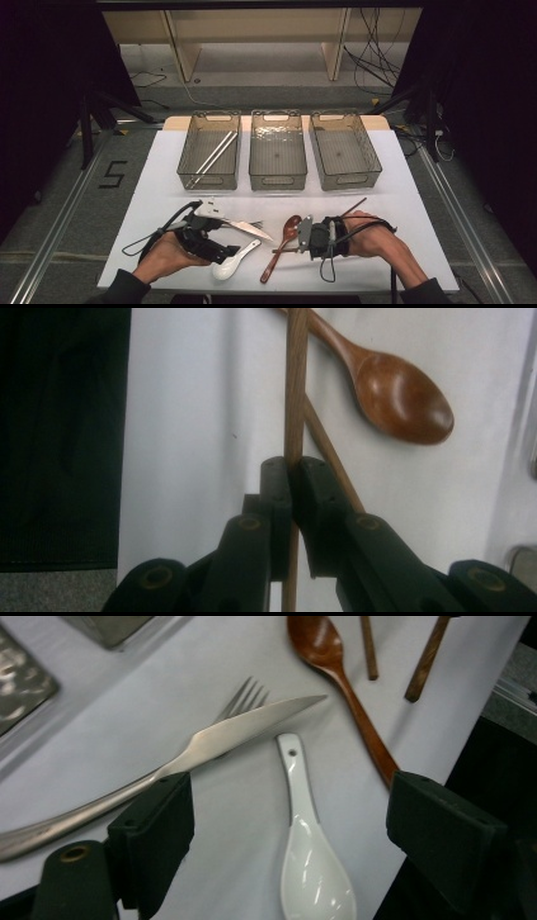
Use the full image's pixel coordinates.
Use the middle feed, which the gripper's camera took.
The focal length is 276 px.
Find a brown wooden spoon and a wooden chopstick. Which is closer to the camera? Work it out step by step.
Brown wooden spoon: at (396, 394), depth ≈ 14.8 cm
Wooden chopstick: at (296, 403), depth ≈ 8.6 cm
Comparison: 8.6 < 14.8
Closer: wooden chopstick
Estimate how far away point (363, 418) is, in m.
0.17
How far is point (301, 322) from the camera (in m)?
0.08
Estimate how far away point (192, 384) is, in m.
0.14
